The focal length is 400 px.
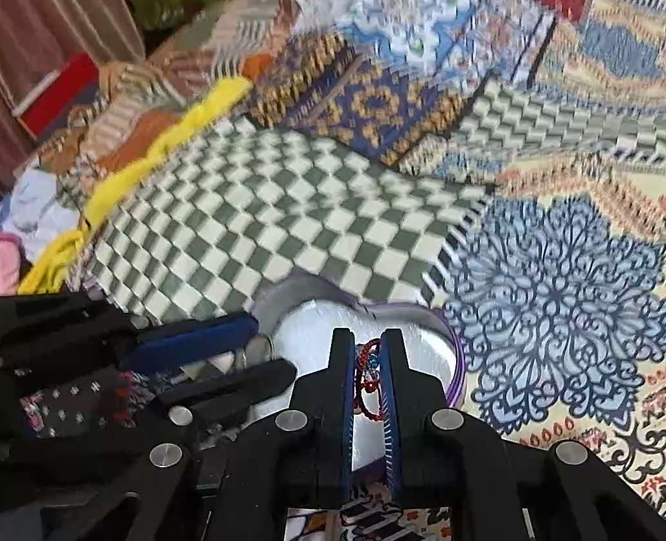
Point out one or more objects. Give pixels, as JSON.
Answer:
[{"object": "red cord bracelet", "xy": [369, 373]}]

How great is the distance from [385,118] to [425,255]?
0.161 m

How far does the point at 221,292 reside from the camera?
23.7 centimetres

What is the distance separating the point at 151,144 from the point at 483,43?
0.551 meters

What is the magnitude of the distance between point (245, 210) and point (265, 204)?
0.046ft

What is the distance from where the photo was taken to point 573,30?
34.3 centimetres

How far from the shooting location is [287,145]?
0.958 feet

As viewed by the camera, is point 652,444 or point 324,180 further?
point 324,180

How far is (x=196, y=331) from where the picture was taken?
0.482 feet

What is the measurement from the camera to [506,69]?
1.063 ft

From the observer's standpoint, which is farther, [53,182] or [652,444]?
[53,182]

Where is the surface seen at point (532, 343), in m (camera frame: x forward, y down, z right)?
(0.162, 0.034, 0.089)

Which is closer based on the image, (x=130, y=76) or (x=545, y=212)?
(x=545, y=212)

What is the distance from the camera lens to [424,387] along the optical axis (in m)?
0.092

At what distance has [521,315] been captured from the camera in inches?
6.66

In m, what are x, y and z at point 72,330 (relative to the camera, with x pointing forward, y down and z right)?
(0.127, 0.024, -0.098)

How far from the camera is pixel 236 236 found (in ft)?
0.815

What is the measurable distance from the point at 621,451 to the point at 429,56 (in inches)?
13.96
